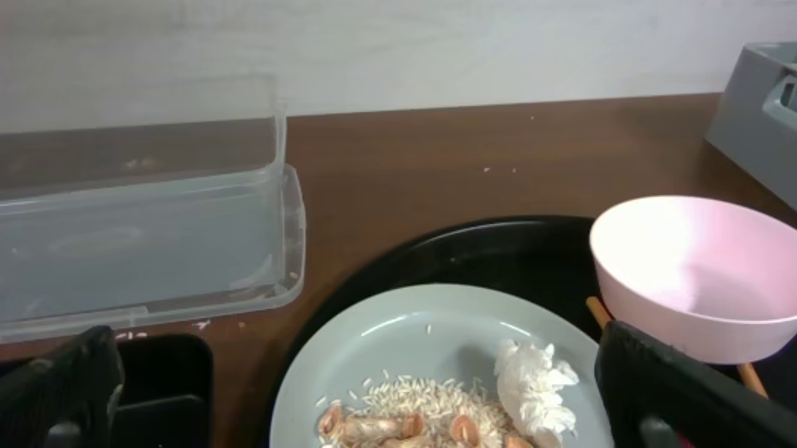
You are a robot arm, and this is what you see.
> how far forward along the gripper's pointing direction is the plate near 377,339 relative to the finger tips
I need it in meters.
0.156 meters
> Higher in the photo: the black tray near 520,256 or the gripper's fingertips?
the black tray near 520,256
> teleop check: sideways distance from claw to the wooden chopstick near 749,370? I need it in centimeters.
right 21.1 centimeters
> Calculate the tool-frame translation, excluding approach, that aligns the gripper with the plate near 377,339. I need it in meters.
right 0.010 meters / down 0.150 meters
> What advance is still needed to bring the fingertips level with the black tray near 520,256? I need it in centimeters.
22.8 centimeters
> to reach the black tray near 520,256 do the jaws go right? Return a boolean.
true
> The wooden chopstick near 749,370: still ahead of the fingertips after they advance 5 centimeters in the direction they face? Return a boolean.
true
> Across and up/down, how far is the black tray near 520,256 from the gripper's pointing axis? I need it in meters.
right 0.117 meters / down 0.139 meters
